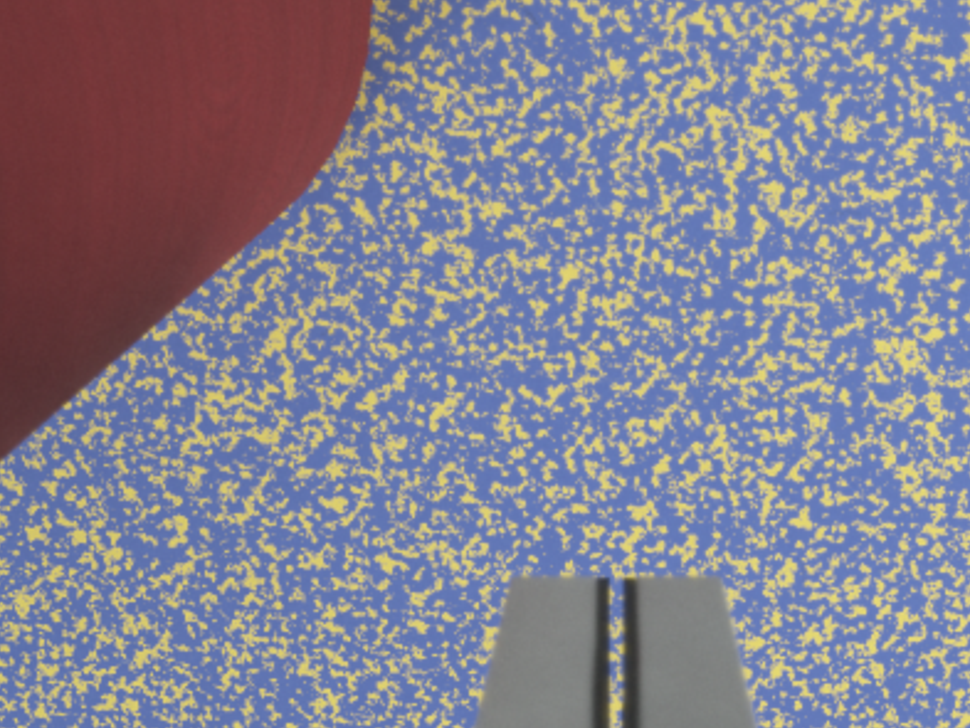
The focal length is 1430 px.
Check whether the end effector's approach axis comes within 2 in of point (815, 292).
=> Yes.
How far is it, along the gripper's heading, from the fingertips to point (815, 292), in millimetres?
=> 76
